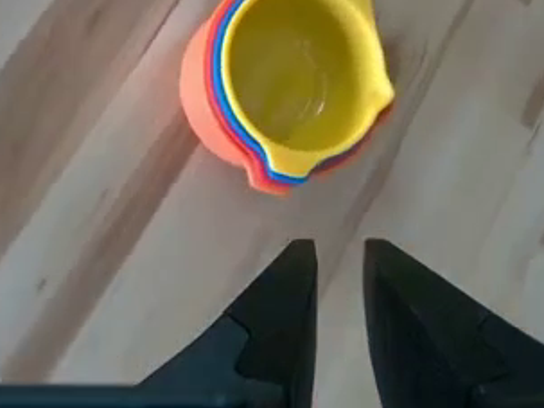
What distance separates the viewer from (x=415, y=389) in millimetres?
78

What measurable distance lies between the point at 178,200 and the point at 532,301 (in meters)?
0.24

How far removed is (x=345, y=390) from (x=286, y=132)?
0.15 meters

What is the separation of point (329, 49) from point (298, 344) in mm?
209

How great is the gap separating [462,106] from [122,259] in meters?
0.21

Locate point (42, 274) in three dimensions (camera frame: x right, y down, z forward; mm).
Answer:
(-99, 30, 256)

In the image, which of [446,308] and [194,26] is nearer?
[446,308]

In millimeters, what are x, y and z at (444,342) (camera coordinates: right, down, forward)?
(20, 16, 68)

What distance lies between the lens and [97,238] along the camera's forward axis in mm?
264

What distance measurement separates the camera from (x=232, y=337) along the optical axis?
6.9 centimetres

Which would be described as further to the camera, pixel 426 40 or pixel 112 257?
pixel 426 40

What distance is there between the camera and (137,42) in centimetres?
26.5

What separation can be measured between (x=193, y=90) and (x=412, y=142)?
0.466 feet

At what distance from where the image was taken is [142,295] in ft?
0.90

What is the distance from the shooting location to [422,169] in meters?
0.33

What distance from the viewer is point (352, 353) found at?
0.32 m

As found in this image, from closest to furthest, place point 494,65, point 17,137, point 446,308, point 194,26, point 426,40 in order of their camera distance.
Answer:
point 446,308 < point 17,137 < point 194,26 < point 426,40 < point 494,65

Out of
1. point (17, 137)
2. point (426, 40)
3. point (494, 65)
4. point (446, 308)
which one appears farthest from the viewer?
point (494, 65)

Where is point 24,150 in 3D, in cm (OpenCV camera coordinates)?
(-10.5, -2.3, 25.0)

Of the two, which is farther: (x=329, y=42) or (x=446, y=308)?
(x=329, y=42)

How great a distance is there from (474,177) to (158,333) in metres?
0.20

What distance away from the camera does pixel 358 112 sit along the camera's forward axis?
0.25 m

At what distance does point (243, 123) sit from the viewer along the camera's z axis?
0.22 m
